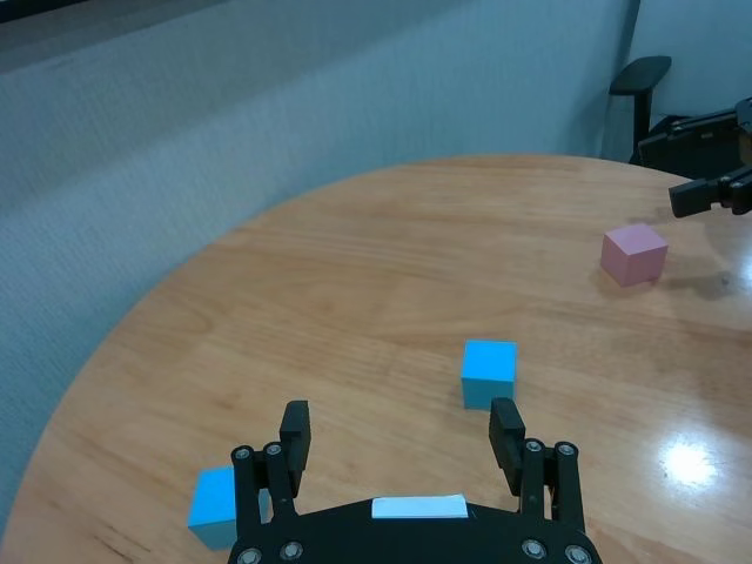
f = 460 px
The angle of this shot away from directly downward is 52°.
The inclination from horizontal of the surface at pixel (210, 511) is 0°.
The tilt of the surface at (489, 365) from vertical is 89°.
